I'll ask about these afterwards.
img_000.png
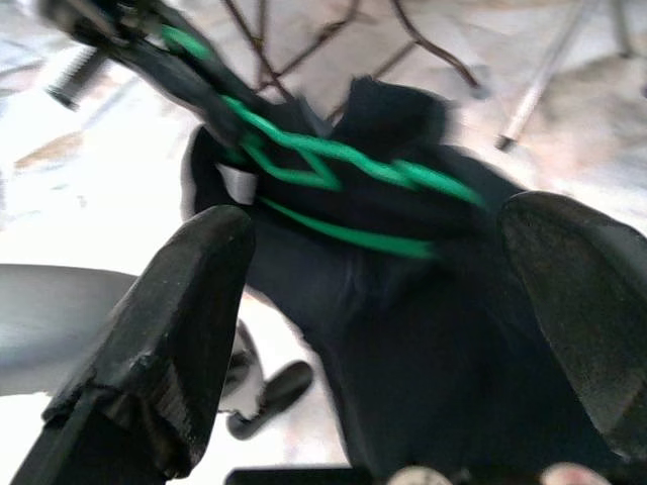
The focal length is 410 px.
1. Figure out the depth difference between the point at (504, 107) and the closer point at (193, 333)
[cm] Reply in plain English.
The front-to-back separation from the point at (193, 333) back to the point at (504, 107) is 92.8cm.
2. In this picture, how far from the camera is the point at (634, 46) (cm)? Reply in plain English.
The scene depth at the point at (634, 46) is 94.8cm.
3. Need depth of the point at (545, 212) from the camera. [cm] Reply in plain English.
The camera is separated from the point at (545, 212) by 8.5cm.
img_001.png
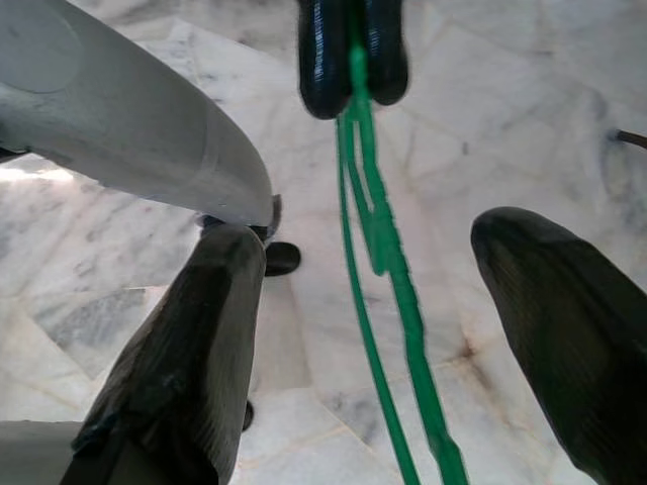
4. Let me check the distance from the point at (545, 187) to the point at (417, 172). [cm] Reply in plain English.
The direct distance between the point at (545, 187) and the point at (417, 172) works out to 29.6cm.
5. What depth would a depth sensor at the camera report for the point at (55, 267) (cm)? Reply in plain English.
The estimated depth of the point at (55, 267) from the camera is 82.8cm.
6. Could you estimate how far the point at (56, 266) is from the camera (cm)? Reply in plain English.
The camera is separated from the point at (56, 266) by 82.9cm.
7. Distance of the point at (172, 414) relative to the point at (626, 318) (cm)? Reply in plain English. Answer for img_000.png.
The estimated distance from the point at (172, 414) to the point at (626, 318) is 7.3cm.
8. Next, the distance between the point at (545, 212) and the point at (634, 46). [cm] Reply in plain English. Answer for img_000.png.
A string stretched from the point at (545, 212) to the point at (634, 46) would measure 118.3cm.
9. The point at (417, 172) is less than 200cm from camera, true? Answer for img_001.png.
Yes
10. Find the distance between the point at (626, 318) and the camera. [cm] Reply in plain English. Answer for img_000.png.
From where the picture was taken, the point at (626, 318) is about 6.5cm away.
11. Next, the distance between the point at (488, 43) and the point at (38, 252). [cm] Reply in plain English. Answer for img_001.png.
The actual distance between the point at (488, 43) and the point at (38, 252) is close to 116.3cm.
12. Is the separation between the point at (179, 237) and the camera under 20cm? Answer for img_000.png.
Yes
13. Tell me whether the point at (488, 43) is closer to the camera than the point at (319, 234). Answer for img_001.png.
No
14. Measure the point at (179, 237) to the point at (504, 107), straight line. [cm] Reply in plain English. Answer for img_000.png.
The actual distance between the point at (179, 237) and the point at (504, 107) is close to 107.8cm.
